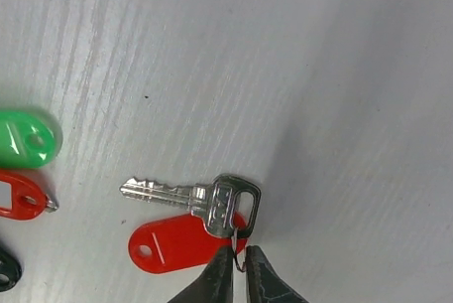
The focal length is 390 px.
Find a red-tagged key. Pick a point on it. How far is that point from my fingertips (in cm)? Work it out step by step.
Where the fingertips would meet: at (240, 252), depth: about 14.9 cm
Red-tagged key: at (177, 242), depth: about 15.5 cm
Forward = object depth - fingertip depth = 15.5 - 14.9 = 0.6 cm
Right of the fingertips: about -2.5 cm
Down from the fingertips: about -0.3 cm
Distance = sqrt(forward^2 + right^2 + down^2) = sqrt(0.6^2 + (-2.5)^2 + (-0.3)^2) = 2.6 cm
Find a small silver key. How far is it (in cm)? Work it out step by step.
Pixel: (212, 203)
Opposite edges: (126, 181), (255, 213)
Span in pixels = sqrt((255 - 126)^2 + (213 - 181)^2) = 133 px
Physical span: about 5.1 cm
Depth = focal length * physical span / span in pixels = 390 * 5.1 / 133 = 15.0 cm
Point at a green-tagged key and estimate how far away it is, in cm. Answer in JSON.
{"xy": [14, 140], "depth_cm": 13.4}
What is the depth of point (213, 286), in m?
0.101
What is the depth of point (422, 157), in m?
0.145
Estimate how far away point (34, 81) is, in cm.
13.1
